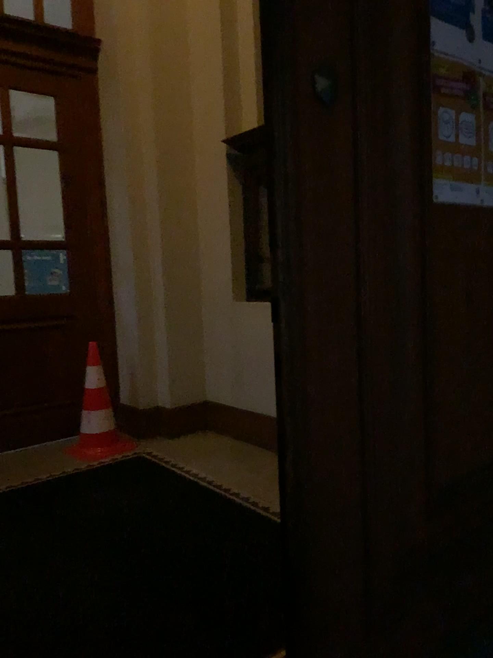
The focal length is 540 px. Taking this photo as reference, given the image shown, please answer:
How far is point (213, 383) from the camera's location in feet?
13.5

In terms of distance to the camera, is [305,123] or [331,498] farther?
[331,498]

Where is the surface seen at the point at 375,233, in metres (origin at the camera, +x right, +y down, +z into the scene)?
(0.24, -0.16, 1.01)

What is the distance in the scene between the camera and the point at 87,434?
146 inches

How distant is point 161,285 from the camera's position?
12.8 feet

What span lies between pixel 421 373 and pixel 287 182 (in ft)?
1.64

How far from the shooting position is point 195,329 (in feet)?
13.2

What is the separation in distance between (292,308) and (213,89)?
3.33 meters

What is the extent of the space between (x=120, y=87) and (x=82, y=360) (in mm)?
1948

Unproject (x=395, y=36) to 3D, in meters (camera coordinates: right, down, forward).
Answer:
(0.28, -0.54, 1.03)

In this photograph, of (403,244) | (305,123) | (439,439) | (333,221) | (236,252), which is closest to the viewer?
(305,123)

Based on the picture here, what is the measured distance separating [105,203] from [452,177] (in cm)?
330

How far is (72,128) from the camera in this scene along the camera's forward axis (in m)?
3.93

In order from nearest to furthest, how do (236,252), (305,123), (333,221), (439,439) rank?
(305,123) < (333,221) < (439,439) < (236,252)

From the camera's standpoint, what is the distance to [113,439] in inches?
148

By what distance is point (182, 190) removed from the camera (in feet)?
12.8

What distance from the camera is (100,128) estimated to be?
4.00 meters

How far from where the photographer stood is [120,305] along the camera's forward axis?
13.2ft

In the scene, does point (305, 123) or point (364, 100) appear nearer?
point (305, 123)

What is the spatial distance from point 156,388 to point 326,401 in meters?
3.16

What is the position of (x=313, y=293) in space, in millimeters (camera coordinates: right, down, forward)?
(113, -48, 903)

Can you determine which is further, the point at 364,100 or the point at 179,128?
the point at 179,128

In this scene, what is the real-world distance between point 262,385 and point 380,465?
255 centimetres
